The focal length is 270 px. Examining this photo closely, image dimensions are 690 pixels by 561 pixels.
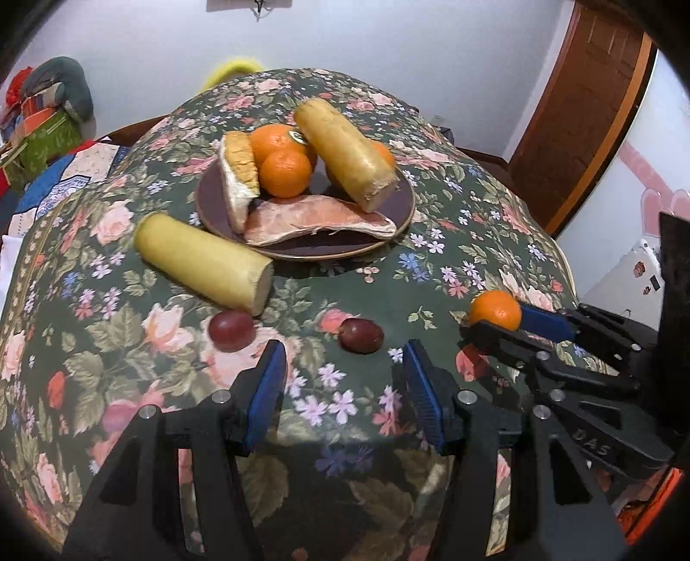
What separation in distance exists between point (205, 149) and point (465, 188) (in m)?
0.340

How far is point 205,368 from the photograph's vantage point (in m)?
0.120

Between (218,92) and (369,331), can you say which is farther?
(218,92)

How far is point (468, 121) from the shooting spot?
5.100 feet

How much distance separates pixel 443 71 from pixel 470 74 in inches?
8.57

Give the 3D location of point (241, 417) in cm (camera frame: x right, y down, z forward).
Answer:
(-3.2, 4.3, 7.0)

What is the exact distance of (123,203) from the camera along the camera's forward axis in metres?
0.169

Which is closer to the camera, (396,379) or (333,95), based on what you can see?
(396,379)

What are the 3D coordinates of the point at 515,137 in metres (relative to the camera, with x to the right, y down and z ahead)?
(1.442, -1.203, 1.674)

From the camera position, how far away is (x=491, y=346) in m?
0.128

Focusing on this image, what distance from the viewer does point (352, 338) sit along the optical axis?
5.33 inches

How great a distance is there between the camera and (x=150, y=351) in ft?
0.374

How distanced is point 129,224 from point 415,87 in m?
1.695

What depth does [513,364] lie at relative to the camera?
0.362 ft

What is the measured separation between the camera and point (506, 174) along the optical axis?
186.5cm

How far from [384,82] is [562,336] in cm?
160.8

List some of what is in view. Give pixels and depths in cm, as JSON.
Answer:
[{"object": "floral tablecloth", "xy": [475, 241], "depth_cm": 22.0}, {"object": "loose yellow cob", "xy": [203, 263], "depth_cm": 13.5}]
